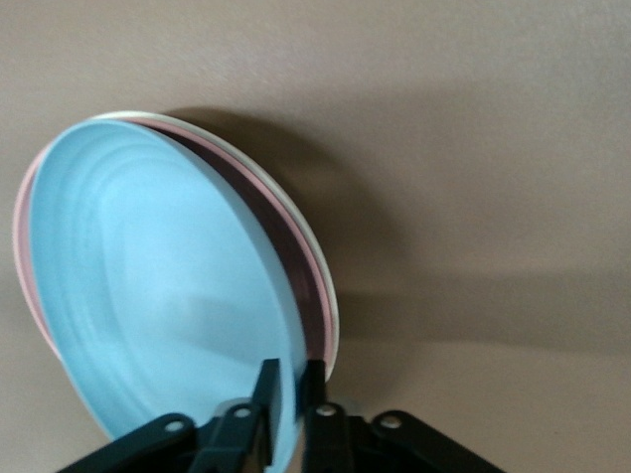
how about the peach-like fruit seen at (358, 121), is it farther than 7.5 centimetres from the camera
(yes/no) This photo doesn't show any peach-like fruit.
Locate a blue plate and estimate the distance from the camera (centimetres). (147, 297), 21.2 centimetres
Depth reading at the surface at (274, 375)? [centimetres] 14.5 centimetres.
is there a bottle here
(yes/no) No.
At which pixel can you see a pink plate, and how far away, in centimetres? (296, 272), 16.6 centimetres
